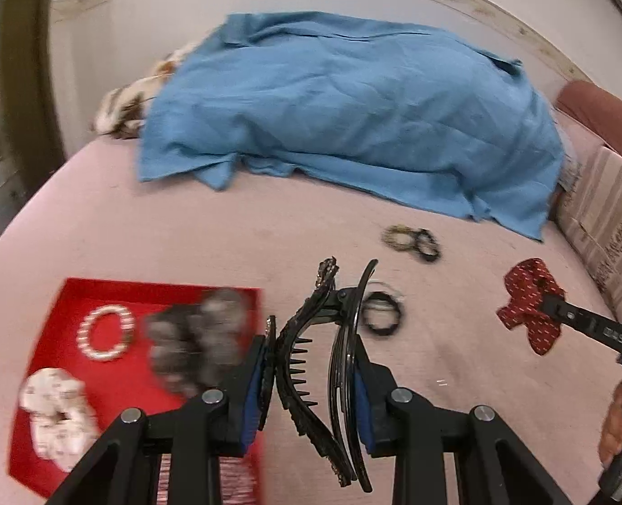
What's the distance to the surface at x=368, y=332 from the camera position? I need it in m. Reply in plain English. 0.289 m.
Which object lies further away from the lens, the plaid scrunchie at x=238, y=497 or the surface at x=99, y=319? Reply in plain English. Looks like the surface at x=99, y=319.
What depth would a depth sensor at the camera report for the blue sheet at x=356, y=112? I need it in m. Reply in plain English. About 0.455 m from the camera.
I want to know how far the grey scrunchie at x=195, y=330 is from the camera. I need it in m. Reply in plain English. Roughly 0.194 m from the viewpoint.
I'm trying to tell which is farther from the camera, the surface at x=175, y=55 or the surface at x=277, y=202. Reply in plain English. The surface at x=175, y=55, I'd say.
